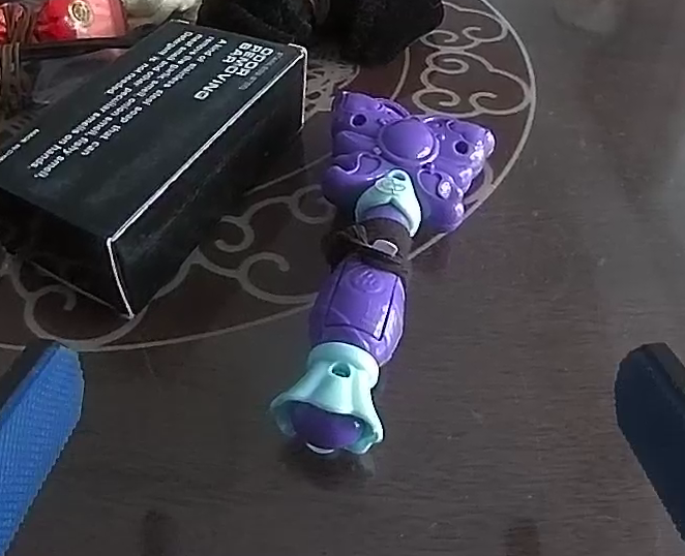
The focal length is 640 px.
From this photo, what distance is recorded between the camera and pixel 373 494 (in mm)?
143

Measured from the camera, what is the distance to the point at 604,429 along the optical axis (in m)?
0.153

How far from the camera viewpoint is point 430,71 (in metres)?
0.259

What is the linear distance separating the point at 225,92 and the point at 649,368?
5.68 inches

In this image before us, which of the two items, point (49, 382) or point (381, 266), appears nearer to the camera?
point (49, 382)

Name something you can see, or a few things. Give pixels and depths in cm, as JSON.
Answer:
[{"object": "desk", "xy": [645, 74], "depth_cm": 26.6}, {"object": "purple toy wand", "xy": [365, 281], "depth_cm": 15.7}]

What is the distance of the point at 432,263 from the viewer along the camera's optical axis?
7.48 inches

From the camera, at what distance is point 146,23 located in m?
0.267

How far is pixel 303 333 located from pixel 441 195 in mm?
58

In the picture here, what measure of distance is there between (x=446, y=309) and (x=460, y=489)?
0.054 m

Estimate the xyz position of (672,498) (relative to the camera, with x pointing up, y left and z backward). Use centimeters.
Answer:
(-3.5, -4.9, -8.3)

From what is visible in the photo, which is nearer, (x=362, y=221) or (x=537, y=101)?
(x=362, y=221)

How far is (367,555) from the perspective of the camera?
0.133 meters

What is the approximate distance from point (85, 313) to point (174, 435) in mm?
48

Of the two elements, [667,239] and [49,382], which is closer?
[49,382]

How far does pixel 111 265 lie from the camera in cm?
15.1

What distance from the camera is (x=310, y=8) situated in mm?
240

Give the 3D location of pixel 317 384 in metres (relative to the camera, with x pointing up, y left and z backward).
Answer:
(-0.024, 0.006, -0.140)
